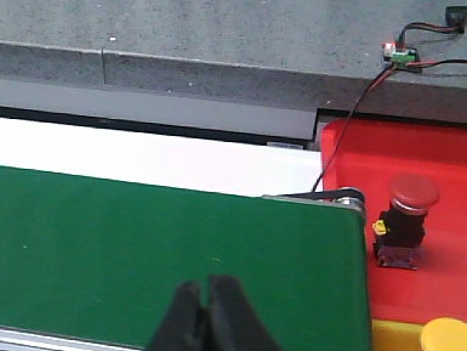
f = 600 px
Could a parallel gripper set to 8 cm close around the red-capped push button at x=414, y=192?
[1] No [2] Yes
2

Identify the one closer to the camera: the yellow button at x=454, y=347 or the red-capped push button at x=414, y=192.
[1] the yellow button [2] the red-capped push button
1

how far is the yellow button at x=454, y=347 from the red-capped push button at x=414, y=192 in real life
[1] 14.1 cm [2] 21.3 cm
1

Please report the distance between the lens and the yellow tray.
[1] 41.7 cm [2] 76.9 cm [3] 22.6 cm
1

